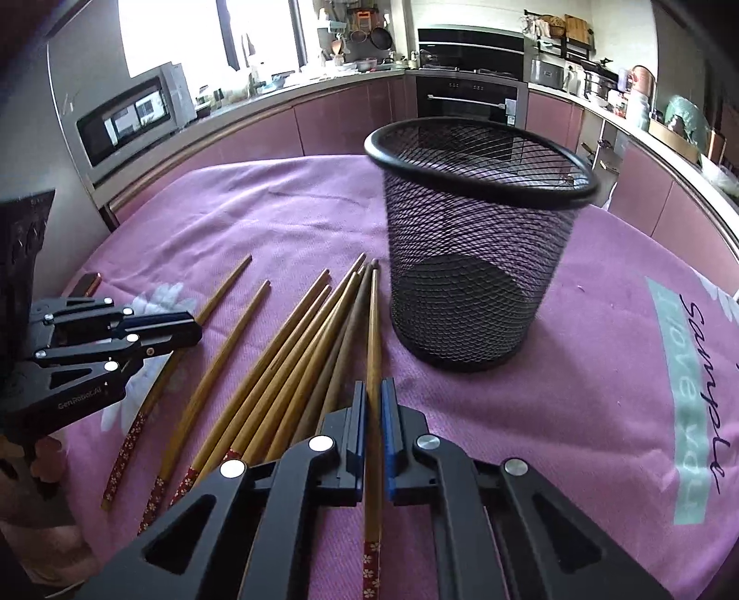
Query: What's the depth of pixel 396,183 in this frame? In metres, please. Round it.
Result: 0.08 metres
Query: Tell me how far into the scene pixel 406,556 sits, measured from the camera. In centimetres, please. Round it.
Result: 8 centimetres
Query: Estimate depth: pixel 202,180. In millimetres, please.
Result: 343 millimetres
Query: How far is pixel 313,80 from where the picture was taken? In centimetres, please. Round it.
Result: 121 centimetres
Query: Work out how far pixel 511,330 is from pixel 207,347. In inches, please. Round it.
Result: 7 inches
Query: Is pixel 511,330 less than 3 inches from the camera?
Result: No
